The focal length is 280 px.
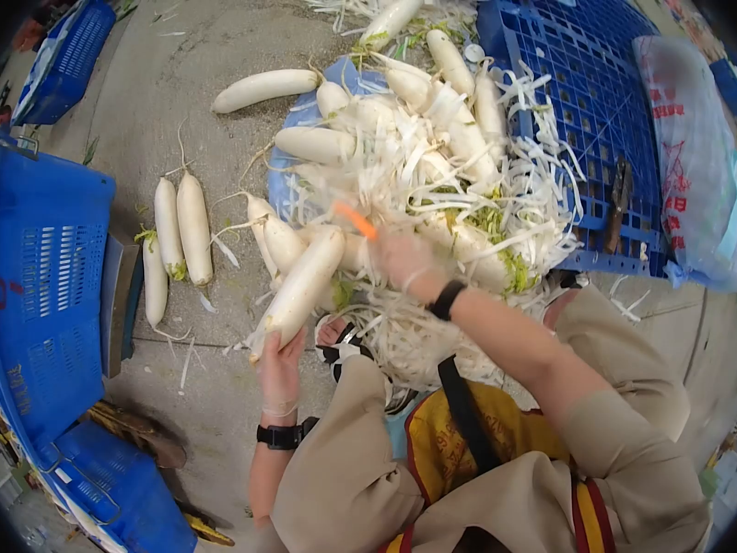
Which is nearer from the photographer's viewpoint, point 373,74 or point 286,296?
point 286,296

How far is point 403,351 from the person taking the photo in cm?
50.5

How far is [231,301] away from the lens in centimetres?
59.1

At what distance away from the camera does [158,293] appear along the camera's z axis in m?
0.545

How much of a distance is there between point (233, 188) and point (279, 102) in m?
0.224

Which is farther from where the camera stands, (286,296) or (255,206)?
(255,206)

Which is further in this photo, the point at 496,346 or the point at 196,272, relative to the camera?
the point at 196,272

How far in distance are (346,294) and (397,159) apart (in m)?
0.254

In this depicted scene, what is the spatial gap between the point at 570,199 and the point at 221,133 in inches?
29.78

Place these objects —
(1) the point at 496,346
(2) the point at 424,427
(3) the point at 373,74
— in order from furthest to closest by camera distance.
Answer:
(3) the point at 373,74
(2) the point at 424,427
(1) the point at 496,346

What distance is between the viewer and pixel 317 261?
0.421 metres

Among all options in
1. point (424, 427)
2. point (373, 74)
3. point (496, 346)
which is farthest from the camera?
point (373, 74)

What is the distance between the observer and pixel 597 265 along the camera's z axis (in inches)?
17.61

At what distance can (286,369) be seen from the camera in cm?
38.1

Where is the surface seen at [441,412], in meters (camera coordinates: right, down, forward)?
(0.109, 0.202, 0.377)

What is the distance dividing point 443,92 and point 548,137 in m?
0.212

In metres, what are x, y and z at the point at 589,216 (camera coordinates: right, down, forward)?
(0.433, -0.120, 0.422)

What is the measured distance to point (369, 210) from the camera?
19.40 inches

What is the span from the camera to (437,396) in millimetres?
413

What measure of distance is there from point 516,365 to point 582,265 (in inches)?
12.55

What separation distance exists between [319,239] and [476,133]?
1.062ft

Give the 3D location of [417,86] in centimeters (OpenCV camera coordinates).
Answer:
(8.6, -34.3, 42.2)

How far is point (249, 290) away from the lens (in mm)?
587
